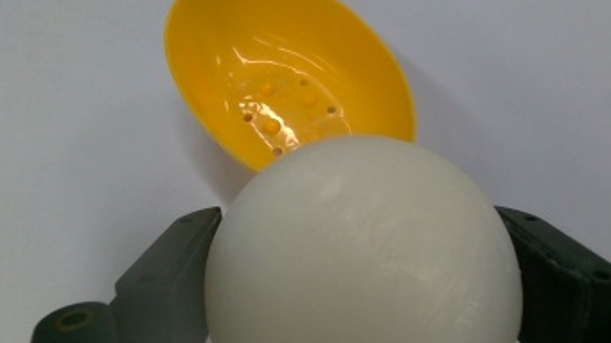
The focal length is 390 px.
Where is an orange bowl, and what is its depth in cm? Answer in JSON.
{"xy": [286, 74], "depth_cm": 18.2}
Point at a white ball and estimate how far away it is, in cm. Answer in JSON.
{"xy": [362, 281], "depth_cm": 6.6}
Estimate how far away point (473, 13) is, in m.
0.218
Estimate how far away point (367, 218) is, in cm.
6.9
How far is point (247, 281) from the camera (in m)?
0.071
